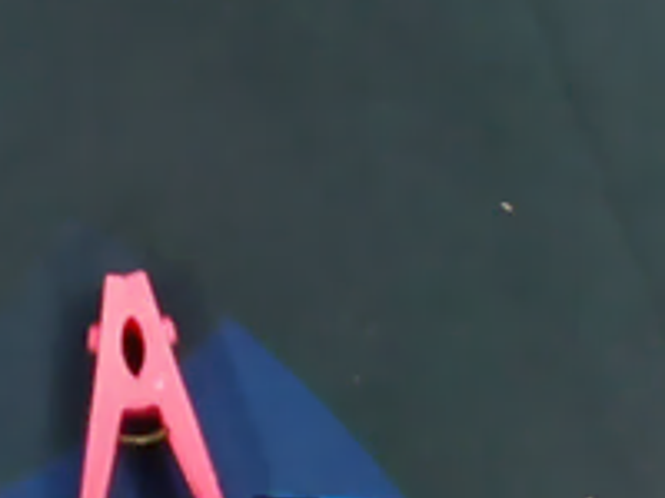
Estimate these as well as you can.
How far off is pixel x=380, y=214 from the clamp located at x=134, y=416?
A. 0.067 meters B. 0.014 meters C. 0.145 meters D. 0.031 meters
A
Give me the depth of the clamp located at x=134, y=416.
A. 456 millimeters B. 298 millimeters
B
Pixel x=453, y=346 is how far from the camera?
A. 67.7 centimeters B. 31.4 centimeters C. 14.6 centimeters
B
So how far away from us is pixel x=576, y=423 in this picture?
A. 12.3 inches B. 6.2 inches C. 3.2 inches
A
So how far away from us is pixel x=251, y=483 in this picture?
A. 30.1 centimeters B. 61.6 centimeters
A
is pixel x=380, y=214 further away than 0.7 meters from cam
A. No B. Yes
A
